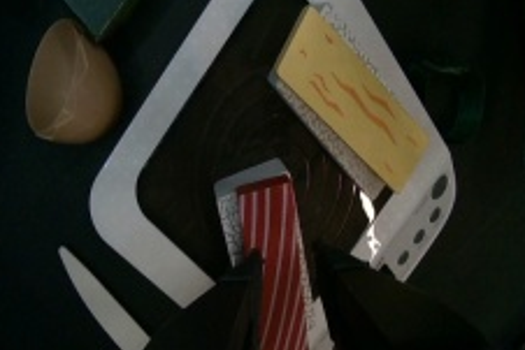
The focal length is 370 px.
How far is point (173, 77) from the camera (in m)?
0.169
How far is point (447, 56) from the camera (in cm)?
22.4
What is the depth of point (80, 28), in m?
0.157
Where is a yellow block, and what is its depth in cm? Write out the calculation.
Position in the image: (314, 63)
Edge pixels: (291, 37), (416, 161)
Span in the image = √((416 - 291)² + (161 - 37)²) = 176 px
Real span ≈ 7.8 cm
Distance from the camera = focal length × real span / span in the image = 370 × 7.8 / 176 = 16.4 cm
